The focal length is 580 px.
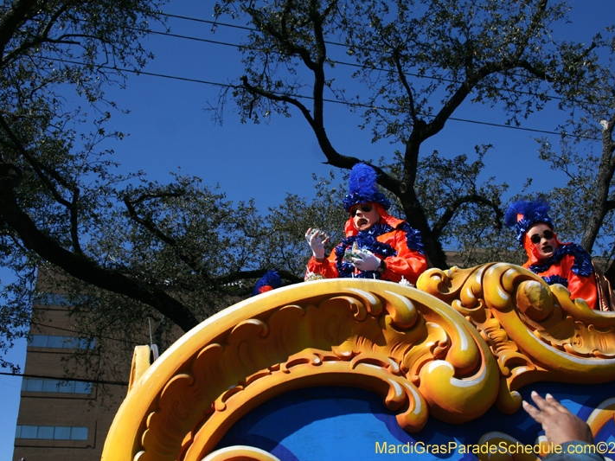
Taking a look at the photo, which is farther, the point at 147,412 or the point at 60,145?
the point at 60,145

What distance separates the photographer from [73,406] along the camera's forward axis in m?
28.0

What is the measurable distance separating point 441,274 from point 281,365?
82cm

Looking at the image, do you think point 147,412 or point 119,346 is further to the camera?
point 119,346

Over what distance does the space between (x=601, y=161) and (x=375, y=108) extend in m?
4.02

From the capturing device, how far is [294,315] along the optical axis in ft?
7.51

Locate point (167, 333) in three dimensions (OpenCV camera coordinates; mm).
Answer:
(-2663, 1957, 10931)

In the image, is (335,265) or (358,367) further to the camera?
(335,265)

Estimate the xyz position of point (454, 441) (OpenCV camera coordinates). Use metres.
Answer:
(0.59, 0.84, 2.30)

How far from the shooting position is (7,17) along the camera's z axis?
6.88 m

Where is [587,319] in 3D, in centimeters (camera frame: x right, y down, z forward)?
(124, 39, 255)

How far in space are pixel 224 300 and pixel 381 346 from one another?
778cm

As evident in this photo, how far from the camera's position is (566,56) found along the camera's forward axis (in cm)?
920

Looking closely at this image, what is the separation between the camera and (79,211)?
8.91 metres

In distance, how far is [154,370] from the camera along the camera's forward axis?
7.08 feet

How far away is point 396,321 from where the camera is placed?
2330mm

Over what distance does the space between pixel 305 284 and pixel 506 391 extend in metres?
0.93

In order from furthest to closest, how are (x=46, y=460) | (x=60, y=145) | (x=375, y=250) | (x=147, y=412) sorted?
(x=46, y=460), (x=60, y=145), (x=375, y=250), (x=147, y=412)

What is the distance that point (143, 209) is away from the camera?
9.55m

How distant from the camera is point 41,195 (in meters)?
8.88

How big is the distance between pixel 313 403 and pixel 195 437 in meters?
0.47

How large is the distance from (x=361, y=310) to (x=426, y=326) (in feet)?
0.95

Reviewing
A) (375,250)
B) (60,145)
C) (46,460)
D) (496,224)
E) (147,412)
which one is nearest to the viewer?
(147,412)
